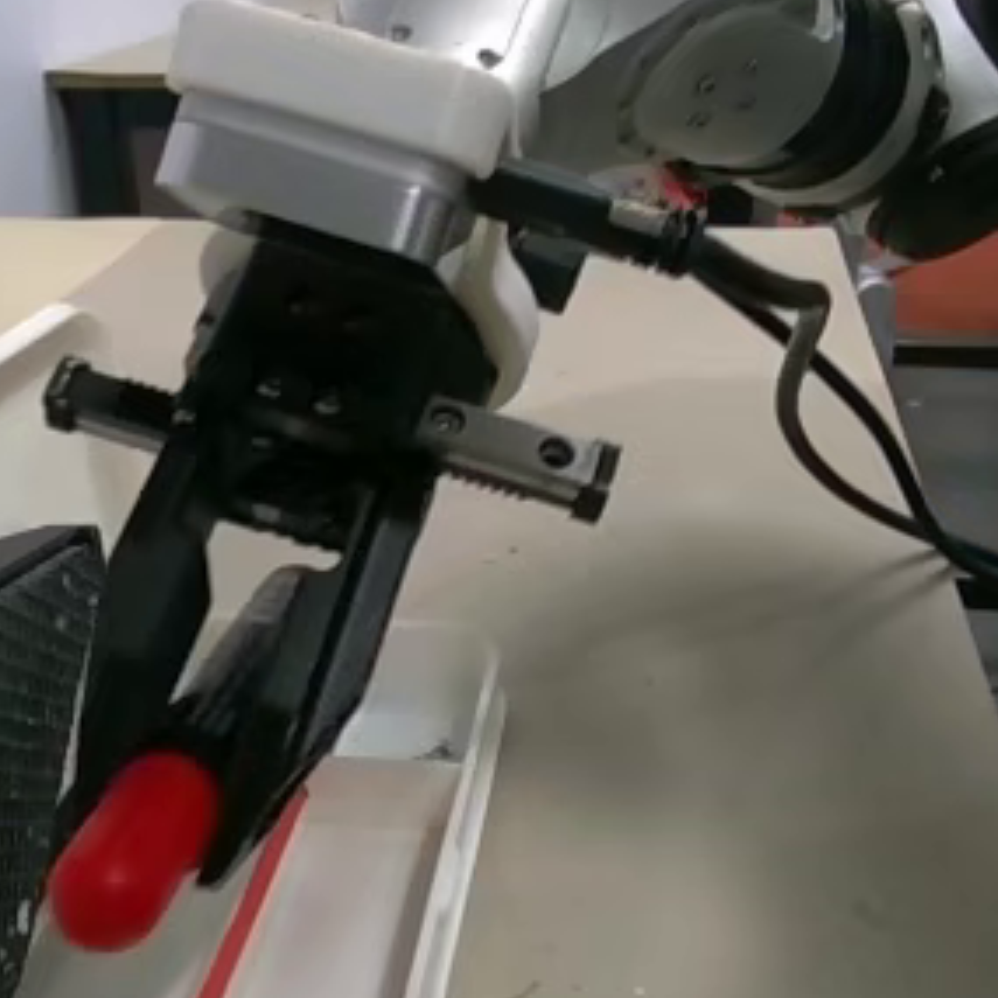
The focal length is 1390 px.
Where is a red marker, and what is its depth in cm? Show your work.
Pixel: (131, 863)
Endpoints: (71, 943), (199, 763)
Span in the image = sqrt((199 - 71)^2 + (943 - 763)^2) = 221 px
True span ≈ 3.3 cm
Depth = focal length * true span / span in the image = 1390 * 3.3 / 221 = 20.8 cm
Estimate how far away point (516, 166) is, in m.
0.221
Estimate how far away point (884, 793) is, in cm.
33.0
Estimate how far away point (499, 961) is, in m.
0.279
